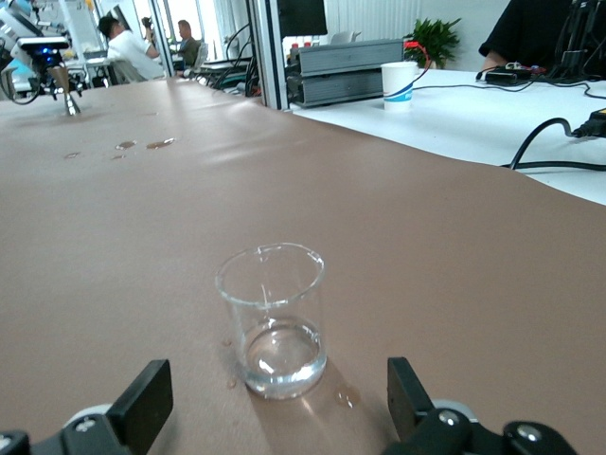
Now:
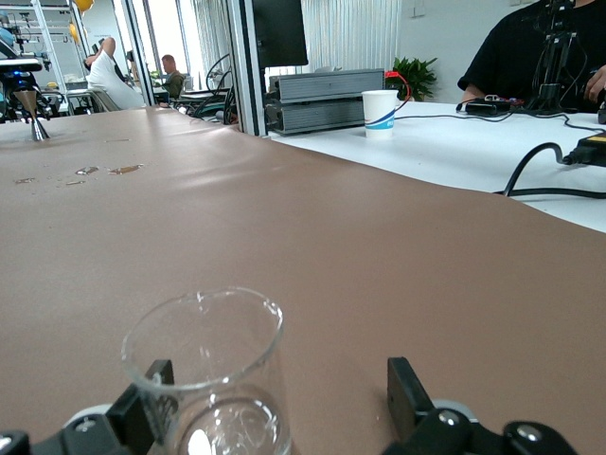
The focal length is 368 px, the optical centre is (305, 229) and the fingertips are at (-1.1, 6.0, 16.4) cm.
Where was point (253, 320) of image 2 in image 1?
[300, 267]
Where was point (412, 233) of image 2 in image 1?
[423, 203]
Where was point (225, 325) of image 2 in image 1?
[278, 271]
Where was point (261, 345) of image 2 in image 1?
[307, 284]
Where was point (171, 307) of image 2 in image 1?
[239, 258]
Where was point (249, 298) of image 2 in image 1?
[297, 250]
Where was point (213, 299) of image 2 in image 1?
[269, 251]
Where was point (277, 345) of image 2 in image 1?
[319, 283]
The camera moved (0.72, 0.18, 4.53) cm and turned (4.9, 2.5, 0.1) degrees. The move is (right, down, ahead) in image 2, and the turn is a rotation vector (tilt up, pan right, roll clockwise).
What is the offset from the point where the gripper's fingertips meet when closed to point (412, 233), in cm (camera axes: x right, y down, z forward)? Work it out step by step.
In image 1: (423, 203)
Lens distortion: small
With the camera's turn undone = (423, 203) rotated by (-4.9, -2.5, -0.1) degrees = (405, 234)
Parallax in x = 405 − 412 = -7 px, too small to triangulate
Depth ≈ 29.6 cm
Right of the camera = (x − centre x) × depth ÷ focal length = (412 − 305) × 29.6 ÷ 368 = 8.6 cm
Down from the camera = (y − centre y) × depth ÷ focal length = (233 − 229) × 29.6 ÷ 368 = 0.3 cm
From the fingertips = (right, down, depth) − fingertips = (8.6, 0.3, 29.6) − (-1.1, 6.0, 16.4) = (9.7, -5.7, 13.2) cm
Would closing now pinch that exact spot? no
